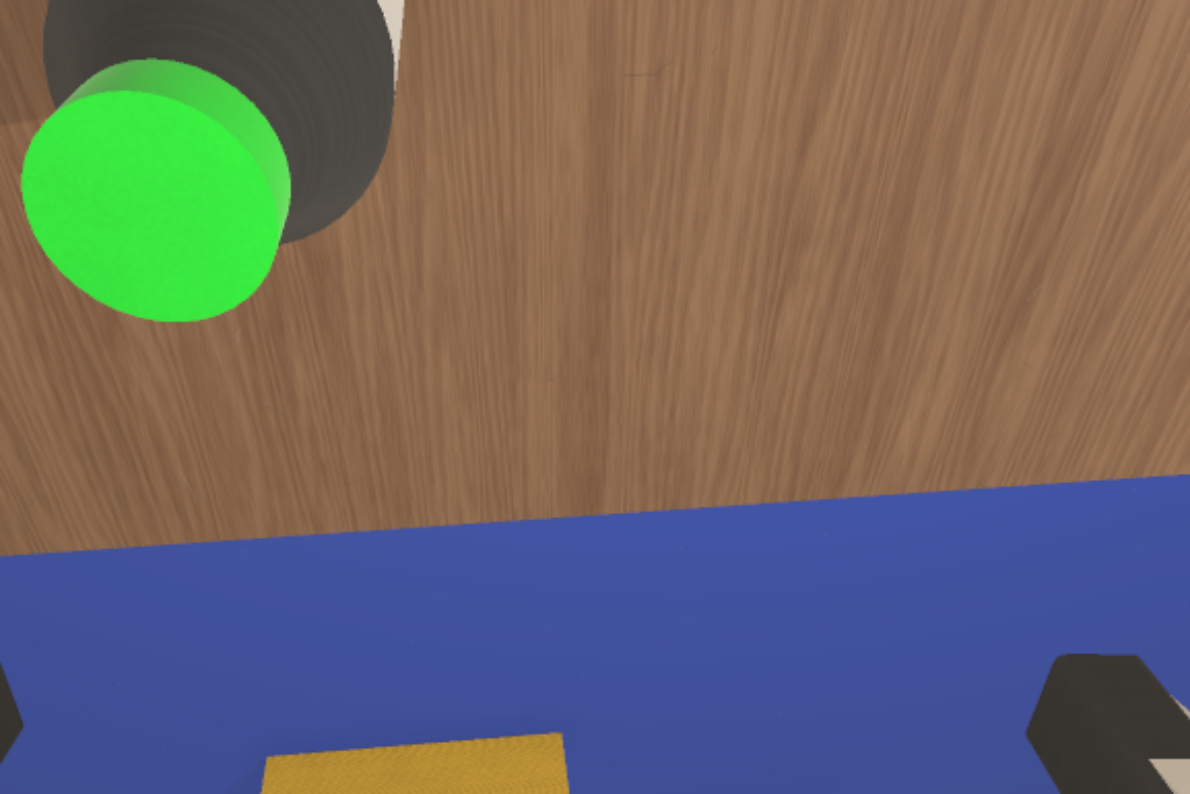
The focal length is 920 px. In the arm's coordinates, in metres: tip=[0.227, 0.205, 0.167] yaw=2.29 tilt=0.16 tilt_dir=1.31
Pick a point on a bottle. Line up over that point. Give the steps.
Bottle: pixel (182, 143)
Where the gripper would land: (461, 41)
Gap right in the image: about -0.037 m
Gap up in the image: about 0.029 m (as if seen from straight overhead; perspective puts the point's pixel below the landing spot)
Image right, in the arm's axes = (cos(yaw), sin(yaw)) = (cos(2.29), sin(2.29)) = (-0.659, 0.752)
Image up, in the arm's axes = (-sin(yaw), cos(yaw)) = (-0.752, -0.659)
Move = gap right * image right + gap up * image up = -0.037 * (-0.659, 0.752) + 0.029 * (-0.752, -0.659) = (0.003, -0.047) m
New position = tip + move = (0.227, 0.205) + (0.003, -0.047) = (0.230, 0.158) m
Length of the move = sqrt(0.003^2 + (-0.047)^2) = 0.047 m
Already lined up (within 0.02 m)? 0.047 >= 0.02, so no
